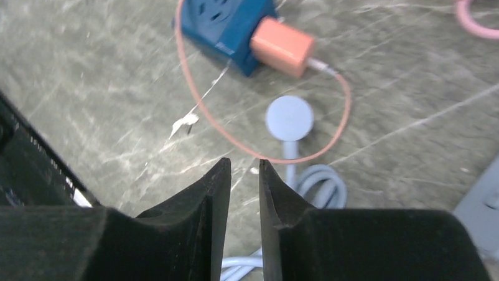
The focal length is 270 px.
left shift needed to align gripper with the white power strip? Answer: No
